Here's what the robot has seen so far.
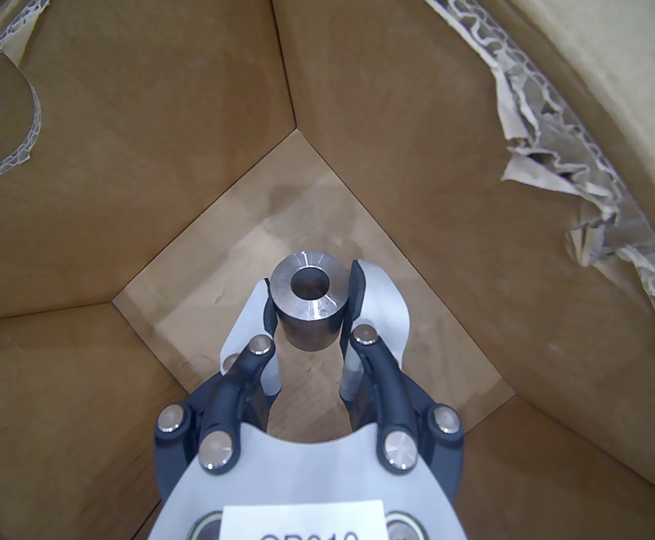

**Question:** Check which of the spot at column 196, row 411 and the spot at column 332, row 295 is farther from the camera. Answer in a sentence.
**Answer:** The spot at column 332, row 295 is deeper.

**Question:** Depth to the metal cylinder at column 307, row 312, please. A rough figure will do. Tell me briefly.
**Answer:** Roughly 10cm.

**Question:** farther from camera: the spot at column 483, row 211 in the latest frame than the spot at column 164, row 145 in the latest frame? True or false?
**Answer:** false

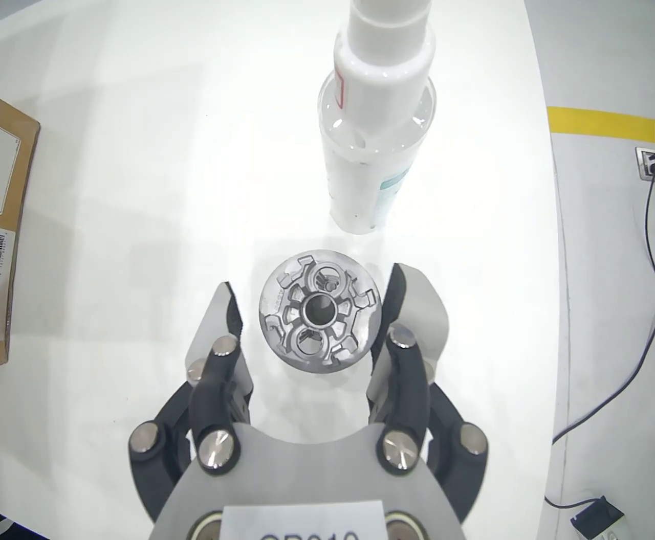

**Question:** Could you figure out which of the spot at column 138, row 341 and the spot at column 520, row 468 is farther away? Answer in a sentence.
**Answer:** The farther one is the spot at column 138, row 341.

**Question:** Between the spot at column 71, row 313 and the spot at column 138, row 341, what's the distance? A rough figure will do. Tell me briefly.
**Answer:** roughly 7cm

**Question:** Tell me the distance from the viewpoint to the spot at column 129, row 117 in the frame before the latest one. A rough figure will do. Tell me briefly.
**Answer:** Around 10cm.

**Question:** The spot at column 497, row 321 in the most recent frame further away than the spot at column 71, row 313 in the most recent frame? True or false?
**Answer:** false

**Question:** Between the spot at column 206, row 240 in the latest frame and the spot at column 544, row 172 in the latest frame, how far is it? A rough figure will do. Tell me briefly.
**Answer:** 25cm

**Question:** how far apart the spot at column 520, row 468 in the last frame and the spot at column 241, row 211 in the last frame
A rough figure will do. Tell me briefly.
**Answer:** About 25cm apart.

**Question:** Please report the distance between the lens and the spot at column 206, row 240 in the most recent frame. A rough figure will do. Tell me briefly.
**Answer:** About 18cm from the camera.

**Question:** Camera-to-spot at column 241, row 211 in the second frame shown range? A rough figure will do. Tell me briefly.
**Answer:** Estimated at 18cm.

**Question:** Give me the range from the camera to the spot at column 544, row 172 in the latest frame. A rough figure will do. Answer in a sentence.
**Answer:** It's roughly 16cm from the lens.

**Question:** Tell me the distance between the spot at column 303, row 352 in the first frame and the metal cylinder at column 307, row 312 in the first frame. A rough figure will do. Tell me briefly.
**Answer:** Somewhere around 12cm.

